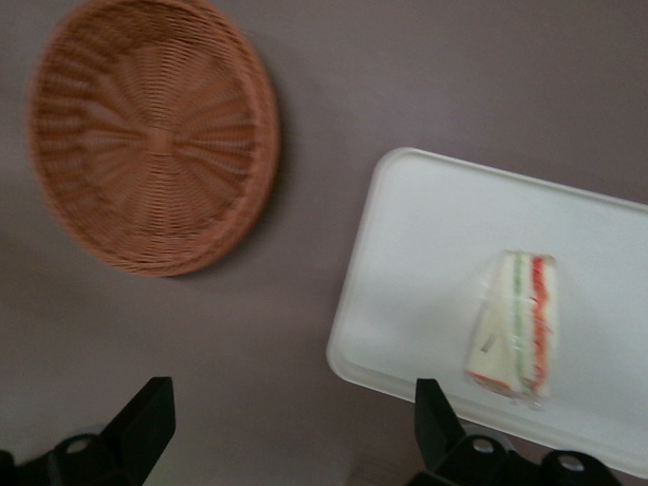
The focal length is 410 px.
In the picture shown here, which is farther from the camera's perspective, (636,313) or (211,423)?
(211,423)

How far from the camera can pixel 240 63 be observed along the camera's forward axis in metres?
0.40

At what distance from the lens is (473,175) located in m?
0.42

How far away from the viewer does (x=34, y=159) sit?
461 mm

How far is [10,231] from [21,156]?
102mm

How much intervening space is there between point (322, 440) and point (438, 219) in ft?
0.97

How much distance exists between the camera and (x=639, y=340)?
403mm

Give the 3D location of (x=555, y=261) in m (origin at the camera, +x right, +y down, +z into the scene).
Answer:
(0.235, 0.019, 0.410)

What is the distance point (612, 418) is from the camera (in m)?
0.42

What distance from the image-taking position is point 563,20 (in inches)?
15.16

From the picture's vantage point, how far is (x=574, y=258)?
0.41 m

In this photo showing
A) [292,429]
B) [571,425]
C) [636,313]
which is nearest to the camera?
[636,313]

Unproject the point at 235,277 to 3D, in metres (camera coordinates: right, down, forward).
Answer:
(-0.105, 0.041, 0.485)

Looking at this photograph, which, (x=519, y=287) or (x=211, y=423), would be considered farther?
(x=211, y=423)

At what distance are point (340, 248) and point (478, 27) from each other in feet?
0.85

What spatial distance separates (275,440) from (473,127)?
16.81 inches

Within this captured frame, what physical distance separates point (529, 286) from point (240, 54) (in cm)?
36.7

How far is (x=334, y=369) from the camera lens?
1.538 feet

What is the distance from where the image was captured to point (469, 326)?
1.428 feet

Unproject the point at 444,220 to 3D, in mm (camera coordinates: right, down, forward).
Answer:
(126, -24, 428)

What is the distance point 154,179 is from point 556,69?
436 millimetres

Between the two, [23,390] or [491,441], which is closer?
[491,441]

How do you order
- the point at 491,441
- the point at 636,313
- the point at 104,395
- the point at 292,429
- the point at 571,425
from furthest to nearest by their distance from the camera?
the point at 104,395, the point at 292,429, the point at 571,425, the point at 636,313, the point at 491,441
